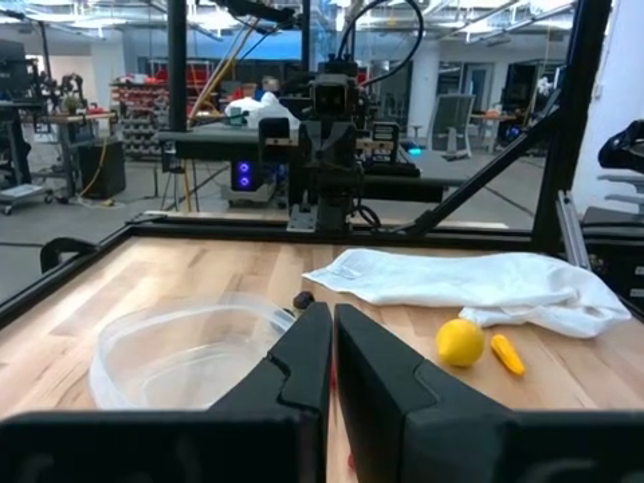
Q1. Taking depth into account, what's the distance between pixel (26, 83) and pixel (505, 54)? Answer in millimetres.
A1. around 4041 mm

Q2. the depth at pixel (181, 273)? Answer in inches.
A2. around 19.5 in

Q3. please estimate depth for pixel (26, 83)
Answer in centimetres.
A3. around 345.1 cm

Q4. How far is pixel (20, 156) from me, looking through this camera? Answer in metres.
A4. around 3.235 m

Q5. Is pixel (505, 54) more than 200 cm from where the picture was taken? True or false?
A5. true

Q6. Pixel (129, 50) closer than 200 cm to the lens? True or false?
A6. false

